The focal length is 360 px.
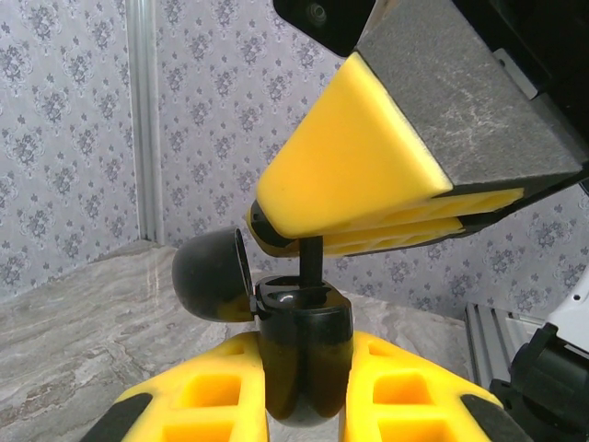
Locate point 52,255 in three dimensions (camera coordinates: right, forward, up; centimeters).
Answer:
(-45.7, 66.3, -6.3)

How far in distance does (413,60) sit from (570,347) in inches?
15.03

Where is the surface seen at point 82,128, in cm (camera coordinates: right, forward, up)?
(-40.9, 67.5, 17.6)

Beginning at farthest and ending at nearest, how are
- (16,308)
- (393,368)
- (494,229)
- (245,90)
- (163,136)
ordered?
(163,136), (245,90), (494,229), (16,308), (393,368)

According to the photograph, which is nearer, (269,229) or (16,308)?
(269,229)

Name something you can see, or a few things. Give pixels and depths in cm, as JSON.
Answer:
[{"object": "charging case", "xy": [299, 368], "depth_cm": 7.0}]

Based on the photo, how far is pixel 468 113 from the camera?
7.5cm

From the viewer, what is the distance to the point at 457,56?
0.258 ft

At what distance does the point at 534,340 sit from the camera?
354 mm

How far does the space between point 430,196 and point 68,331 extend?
1.964 feet

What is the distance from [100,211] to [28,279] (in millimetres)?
186

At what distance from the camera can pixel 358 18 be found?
0.444 ft

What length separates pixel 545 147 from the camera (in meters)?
0.076

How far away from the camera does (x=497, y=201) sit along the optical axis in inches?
3.39

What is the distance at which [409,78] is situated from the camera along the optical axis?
0.075 m

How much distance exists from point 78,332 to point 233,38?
1.905 feet

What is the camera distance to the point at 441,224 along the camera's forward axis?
0.359 feet

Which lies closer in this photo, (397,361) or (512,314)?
(397,361)
